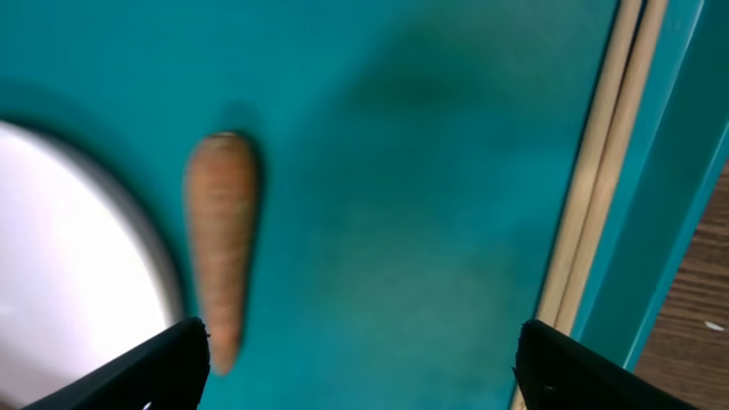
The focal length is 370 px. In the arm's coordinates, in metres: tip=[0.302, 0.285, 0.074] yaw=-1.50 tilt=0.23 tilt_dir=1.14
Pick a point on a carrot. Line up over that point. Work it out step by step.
Carrot: at (221, 169)
Where the gripper would land: (396, 231)
Offset right in the image ≈ -0.067 m
Offset up in the image ≈ 0.030 m
Image right, in the arm's axes = (cos(yaw), sin(yaw)) = (cos(-1.50), sin(-1.50)) = (0.071, -0.997)
Image up, in the arm's axes = (-sin(yaw), cos(yaw)) = (0.997, 0.071)
Move = offset right * image right + offset up * image up = -0.067 * (0.071, -0.997) + 0.030 * (0.997, 0.071) = (0.025, 0.069) m
Target = tip + move = (0.302, 0.285) + (0.025, 0.069) = (0.327, 0.354) m
Distance to move = sqrt(0.025^2 + 0.069^2) = 0.073 m
Lined up before moving (within 0.02 m)? 0.073 >= 0.02, so no
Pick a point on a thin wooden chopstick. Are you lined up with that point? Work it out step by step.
Thin wooden chopstick: at (646, 40)
Where the gripper would land: (396, 231)
Offset right in the image ≈ 0.082 m
Offset up in the image ≈ 0.076 m
Image right, in the arm's axes = (cos(yaw), sin(yaw)) = (cos(-1.50), sin(-1.50)) = (0.071, -0.997)
Image up, in the arm's axes = (-sin(yaw), cos(yaw)) = (0.997, 0.071)
Move = offset right * image right + offset up * image up = 0.082 * (0.071, -0.997) + 0.076 * (0.997, 0.071) = (0.082, -0.076) m
Target = tip + move = (0.302, 0.285) + (0.082, -0.076) = (0.384, 0.209) m
Distance to move = sqrt(0.082^2 + (-0.076)^2) = 0.112 m
Lined up (within 0.02 m)? 0.112 >= 0.02, so no
